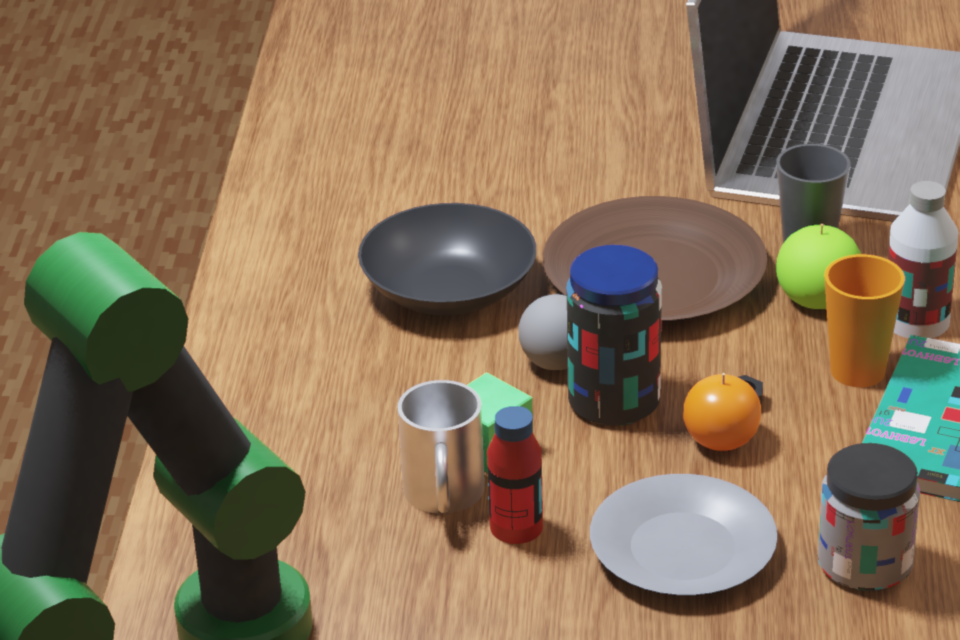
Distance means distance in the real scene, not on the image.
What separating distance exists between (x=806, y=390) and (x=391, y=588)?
0.431m

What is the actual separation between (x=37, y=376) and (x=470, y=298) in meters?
1.596

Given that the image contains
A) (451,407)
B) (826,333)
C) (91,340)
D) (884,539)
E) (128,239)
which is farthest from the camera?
(128,239)

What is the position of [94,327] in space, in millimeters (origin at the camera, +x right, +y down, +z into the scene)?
(-255, 5, 1646)

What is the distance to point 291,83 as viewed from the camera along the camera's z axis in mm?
2630

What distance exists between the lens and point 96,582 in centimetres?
329.1

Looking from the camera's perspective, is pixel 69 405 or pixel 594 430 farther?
pixel 594 430

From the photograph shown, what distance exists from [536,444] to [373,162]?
0.602 m

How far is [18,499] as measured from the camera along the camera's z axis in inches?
66.00

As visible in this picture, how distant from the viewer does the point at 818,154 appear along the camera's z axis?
2315 mm

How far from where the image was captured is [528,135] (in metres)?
2.528

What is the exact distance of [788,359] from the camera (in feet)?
7.221

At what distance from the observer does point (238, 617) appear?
188.5 centimetres

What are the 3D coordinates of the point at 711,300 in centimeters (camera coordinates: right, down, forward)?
(21.1, -1.8, 226.4)

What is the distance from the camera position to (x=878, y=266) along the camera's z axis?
2150mm

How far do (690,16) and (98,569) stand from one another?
136.7 cm

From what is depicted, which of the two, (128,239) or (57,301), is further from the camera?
(128,239)

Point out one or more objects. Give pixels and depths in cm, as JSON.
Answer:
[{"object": "jar", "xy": [868, 516], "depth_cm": 190.0}, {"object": "mug", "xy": [441, 446], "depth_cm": 199.1}]
